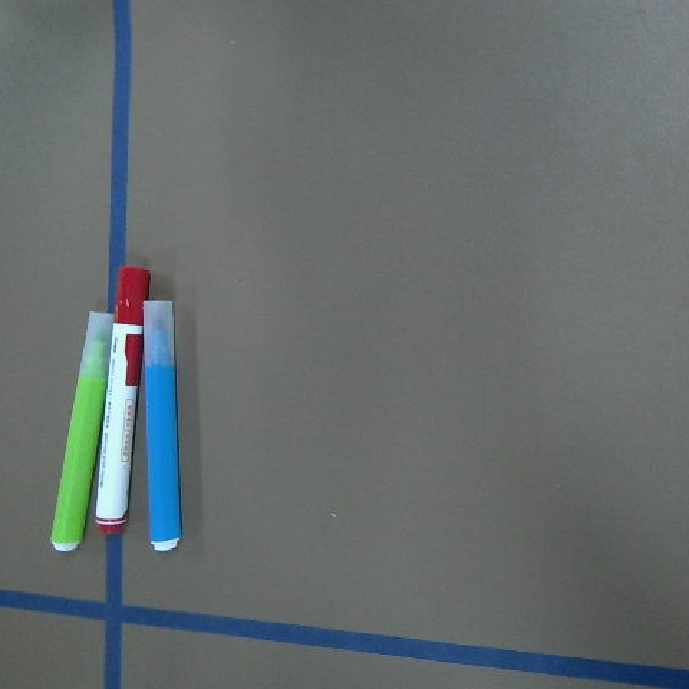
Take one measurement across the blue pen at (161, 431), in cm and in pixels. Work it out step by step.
Real size ≈ 13.2 cm
Endpoints: (157, 301), (166, 550)
Size in the image = √((166 - 157)² + (550 - 301)²) = 249 px
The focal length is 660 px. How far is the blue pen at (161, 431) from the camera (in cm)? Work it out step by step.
Depth = focal length × real size / size in the image = 660 × 13.2 / 249 = 35.0 cm
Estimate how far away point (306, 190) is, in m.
0.348
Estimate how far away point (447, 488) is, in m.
0.334
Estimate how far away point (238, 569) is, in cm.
35.6
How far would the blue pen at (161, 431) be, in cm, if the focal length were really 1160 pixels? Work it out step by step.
Depth = focal length × real size / size in the image = 1160 × 13.2 / 249 = 61.5 cm
